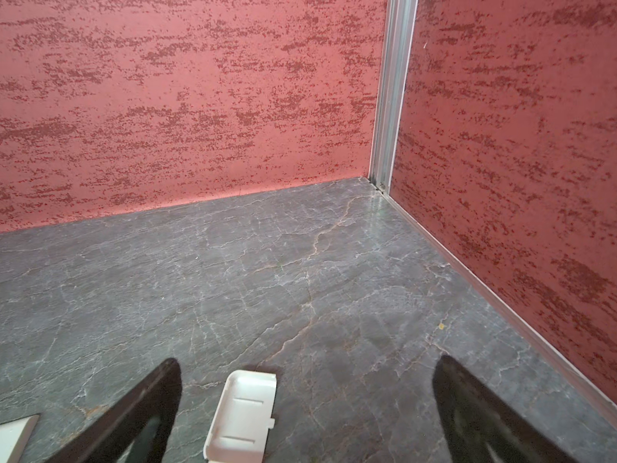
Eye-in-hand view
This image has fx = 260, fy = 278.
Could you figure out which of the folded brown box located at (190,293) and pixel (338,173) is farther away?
I don't see the folded brown box anywhere in the frame.
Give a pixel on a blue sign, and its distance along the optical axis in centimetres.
I can't spot any blue sign.
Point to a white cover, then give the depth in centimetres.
(241,416), 18.5 centimeters
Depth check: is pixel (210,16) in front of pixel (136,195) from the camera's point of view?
Yes
